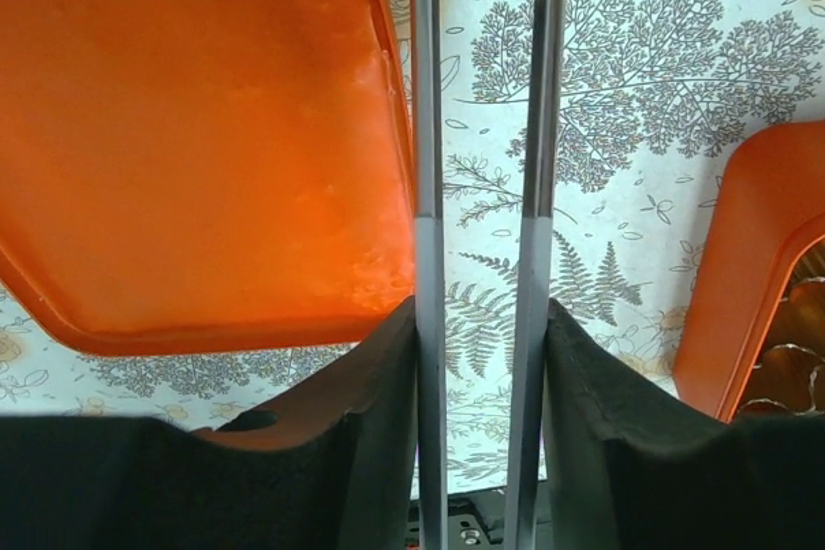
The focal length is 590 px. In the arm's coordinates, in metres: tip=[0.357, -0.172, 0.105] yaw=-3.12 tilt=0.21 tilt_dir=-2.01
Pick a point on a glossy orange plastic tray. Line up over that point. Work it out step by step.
Glossy orange plastic tray: at (161, 161)
Where the gripper would land: (462, 115)
Offset right in the image ≈ -0.118 m
Offset up in the image ≈ -0.014 m
Image right, in the arm's axes = (cos(yaw), sin(yaw)) = (cos(-3.12), sin(-3.12)) = (-1.000, -0.022)
Image up, in the arm's axes = (-sin(yaw), cos(yaw)) = (0.022, -1.000)
Move = offset right × image right + offset up × image up = -0.118 × (-1.000, -0.022) + (-0.014) × (0.022, -1.000) = (0.118, 0.017) m
Goal = tip + move = (0.357, -0.172) + (0.118, 0.017) = (0.475, -0.155) m
Distance to move = √(0.118² + 0.017²) = 0.119 m
Lined up before moving (within 0.02 m)? 0.119 ≥ 0.02, so no
